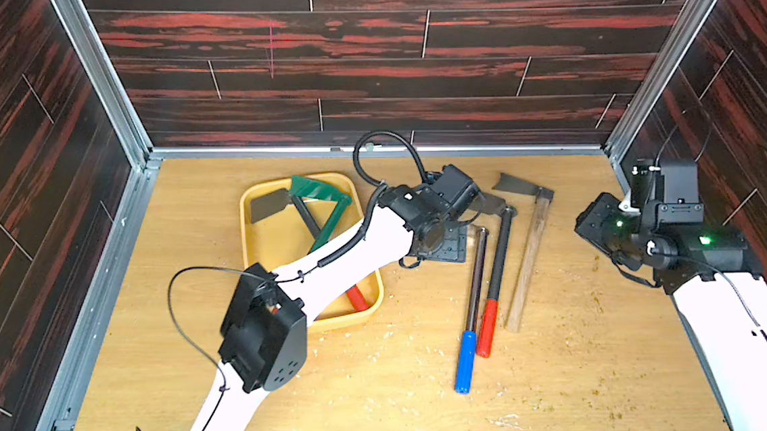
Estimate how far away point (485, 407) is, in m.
0.851
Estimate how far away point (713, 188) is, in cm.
91.1
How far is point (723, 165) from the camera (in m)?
0.890
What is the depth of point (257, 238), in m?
1.068
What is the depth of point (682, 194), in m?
0.546
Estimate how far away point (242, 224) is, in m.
1.008
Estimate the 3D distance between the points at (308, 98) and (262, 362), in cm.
71.7
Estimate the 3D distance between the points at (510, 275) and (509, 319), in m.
0.105
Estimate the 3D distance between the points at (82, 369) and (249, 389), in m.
0.533
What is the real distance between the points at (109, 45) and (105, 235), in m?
0.416
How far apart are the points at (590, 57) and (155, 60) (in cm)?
92.1
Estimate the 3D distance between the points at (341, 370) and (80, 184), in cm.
64.5
